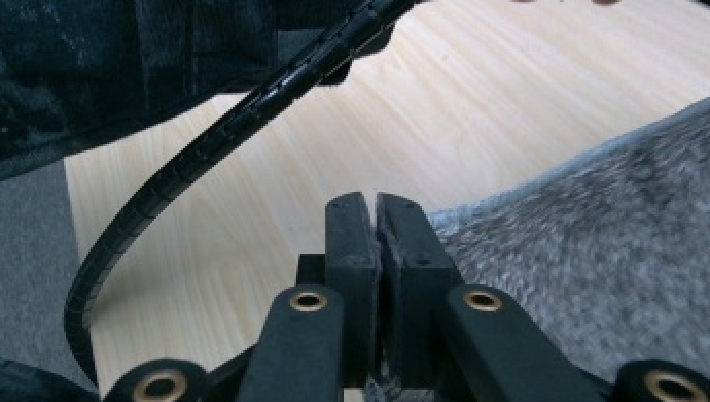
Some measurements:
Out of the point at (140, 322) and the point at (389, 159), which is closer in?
the point at (140, 322)
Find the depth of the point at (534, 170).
30.2 cm
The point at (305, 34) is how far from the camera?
16.3 cm
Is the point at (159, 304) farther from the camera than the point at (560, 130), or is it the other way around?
the point at (560, 130)
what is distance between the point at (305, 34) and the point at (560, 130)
23.7 cm
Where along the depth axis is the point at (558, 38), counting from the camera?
41.7 cm
